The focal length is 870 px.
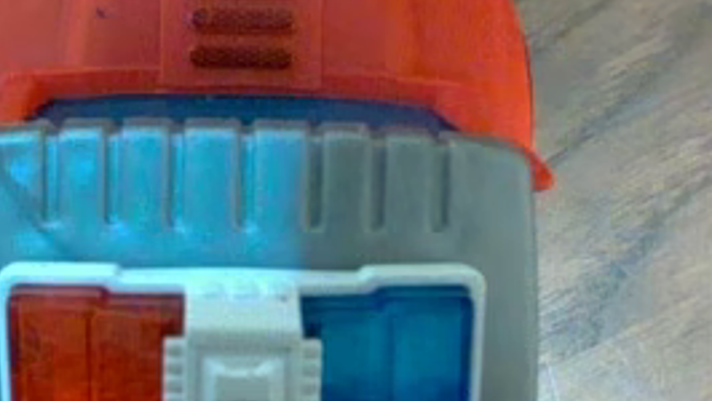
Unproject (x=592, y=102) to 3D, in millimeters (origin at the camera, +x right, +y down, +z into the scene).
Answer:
(32, -13, 125)

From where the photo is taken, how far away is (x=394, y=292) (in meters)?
0.069

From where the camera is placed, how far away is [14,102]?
0.233 ft

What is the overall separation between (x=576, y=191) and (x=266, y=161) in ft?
0.236

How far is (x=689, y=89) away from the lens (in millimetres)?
126

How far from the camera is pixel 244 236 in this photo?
67mm

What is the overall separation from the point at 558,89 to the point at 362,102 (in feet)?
0.182

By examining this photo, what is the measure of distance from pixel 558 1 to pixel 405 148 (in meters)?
0.061

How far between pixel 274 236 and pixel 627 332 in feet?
0.275

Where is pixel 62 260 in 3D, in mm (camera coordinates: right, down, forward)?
(-23, 5, 65)

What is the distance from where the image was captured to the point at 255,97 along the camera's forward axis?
0.073 metres

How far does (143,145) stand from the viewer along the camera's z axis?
65 mm

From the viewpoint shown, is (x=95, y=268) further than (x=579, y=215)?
No

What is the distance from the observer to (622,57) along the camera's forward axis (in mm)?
124

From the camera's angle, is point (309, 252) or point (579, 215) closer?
point (309, 252)

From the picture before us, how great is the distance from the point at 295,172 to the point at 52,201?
19mm

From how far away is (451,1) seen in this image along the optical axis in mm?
78

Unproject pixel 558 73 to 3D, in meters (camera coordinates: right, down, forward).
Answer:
(0.027, -0.017, 0.123)

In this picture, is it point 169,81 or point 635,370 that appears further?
point 635,370

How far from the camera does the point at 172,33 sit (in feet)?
0.235

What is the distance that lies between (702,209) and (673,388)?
2.8 centimetres
